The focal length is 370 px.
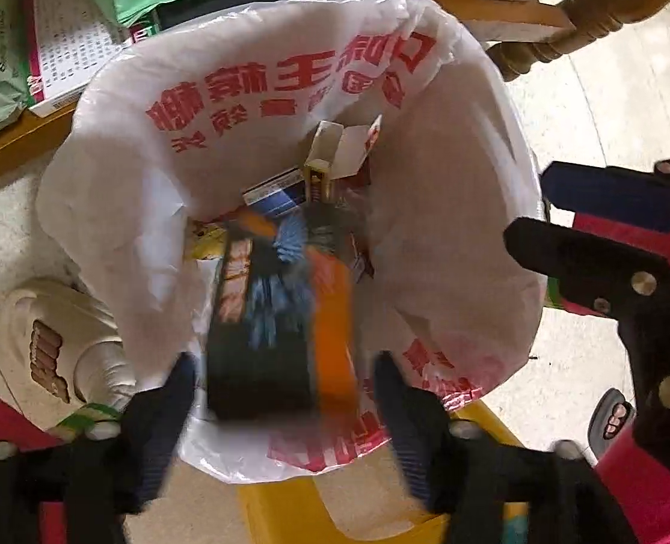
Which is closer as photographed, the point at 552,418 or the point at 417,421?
the point at 417,421

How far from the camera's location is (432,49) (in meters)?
0.176

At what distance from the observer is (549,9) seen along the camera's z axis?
0.800ft

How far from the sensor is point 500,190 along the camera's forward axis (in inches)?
7.50

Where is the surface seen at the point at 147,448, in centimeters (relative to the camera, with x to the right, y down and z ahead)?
(-3.9, 3.9, 6.5)

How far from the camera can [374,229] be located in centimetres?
32.1

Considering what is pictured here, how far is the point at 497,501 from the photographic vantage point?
5.3 cm

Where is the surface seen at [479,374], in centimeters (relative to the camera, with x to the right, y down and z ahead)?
(8.3, 5.7, 19.3)

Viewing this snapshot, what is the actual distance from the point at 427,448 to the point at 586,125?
0.656 metres

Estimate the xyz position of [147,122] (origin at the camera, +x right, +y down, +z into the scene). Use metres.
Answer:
(-0.092, -0.076, 0.156)

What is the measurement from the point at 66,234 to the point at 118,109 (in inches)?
2.43

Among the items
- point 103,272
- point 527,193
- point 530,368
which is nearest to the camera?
point 103,272

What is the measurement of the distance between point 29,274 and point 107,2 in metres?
0.340

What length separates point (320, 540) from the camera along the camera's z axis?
21.7cm

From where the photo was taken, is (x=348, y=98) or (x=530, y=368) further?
(x=530, y=368)

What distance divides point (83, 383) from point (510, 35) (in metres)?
0.502

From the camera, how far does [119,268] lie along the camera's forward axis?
0.135m

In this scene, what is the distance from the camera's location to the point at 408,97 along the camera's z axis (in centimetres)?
22.0

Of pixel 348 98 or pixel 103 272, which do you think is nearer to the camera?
pixel 103 272

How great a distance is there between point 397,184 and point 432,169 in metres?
0.047

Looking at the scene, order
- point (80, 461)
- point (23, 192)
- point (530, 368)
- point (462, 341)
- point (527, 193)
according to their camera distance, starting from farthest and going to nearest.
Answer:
point (530, 368)
point (23, 192)
point (462, 341)
point (527, 193)
point (80, 461)

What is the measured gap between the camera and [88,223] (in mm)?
126

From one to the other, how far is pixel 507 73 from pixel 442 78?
0.308 metres
